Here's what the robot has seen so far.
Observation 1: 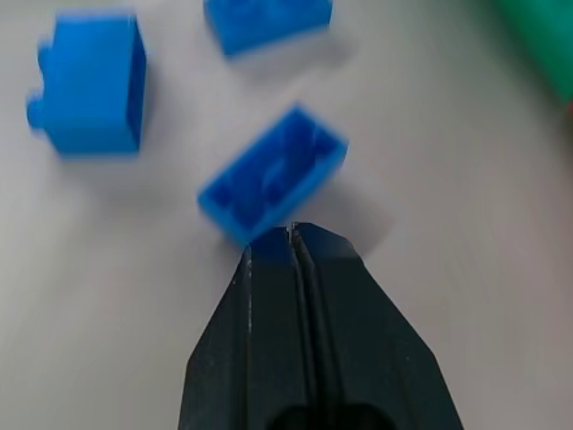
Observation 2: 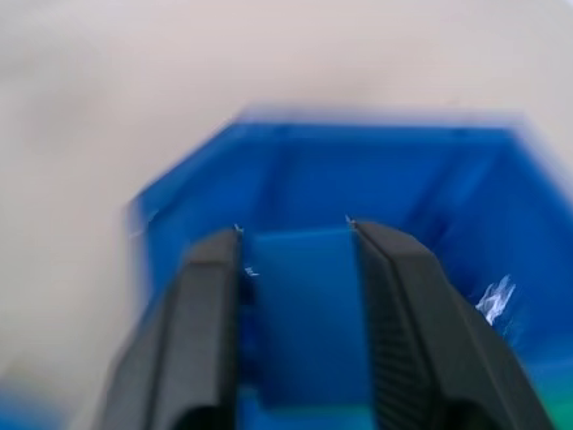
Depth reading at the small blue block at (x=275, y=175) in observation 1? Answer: 11.0 cm
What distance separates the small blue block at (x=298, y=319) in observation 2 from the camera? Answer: 9.2 cm
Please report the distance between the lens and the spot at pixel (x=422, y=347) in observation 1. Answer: 6.6 cm
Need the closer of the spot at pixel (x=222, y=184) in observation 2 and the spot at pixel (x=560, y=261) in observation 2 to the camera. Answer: the spot at pixel (x=222, y=184) in observation 2
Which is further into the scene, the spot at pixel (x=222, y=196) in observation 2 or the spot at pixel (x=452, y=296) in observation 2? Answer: the spot at pixel (x=222, y=196) in observation 2
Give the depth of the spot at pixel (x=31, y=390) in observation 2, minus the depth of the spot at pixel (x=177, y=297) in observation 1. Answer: 7.1 cm
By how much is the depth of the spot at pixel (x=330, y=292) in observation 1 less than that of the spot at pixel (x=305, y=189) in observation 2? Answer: 13.5 cm
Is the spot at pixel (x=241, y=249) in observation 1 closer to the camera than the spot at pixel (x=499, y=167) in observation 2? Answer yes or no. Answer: yes
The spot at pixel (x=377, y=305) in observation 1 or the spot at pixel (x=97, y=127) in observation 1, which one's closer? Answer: the spot at pixel (x=377, y=305) in observation 1
